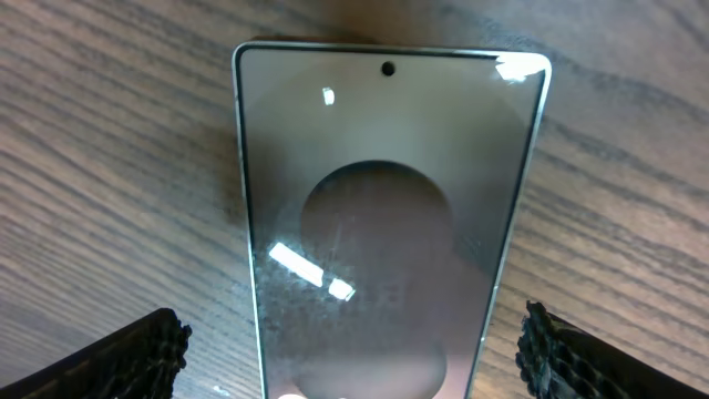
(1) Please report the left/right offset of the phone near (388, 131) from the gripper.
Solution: 1.0 cm to the right
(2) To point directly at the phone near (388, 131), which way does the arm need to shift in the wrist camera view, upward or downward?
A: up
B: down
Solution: A
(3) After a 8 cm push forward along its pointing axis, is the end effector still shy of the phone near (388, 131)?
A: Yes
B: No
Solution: B
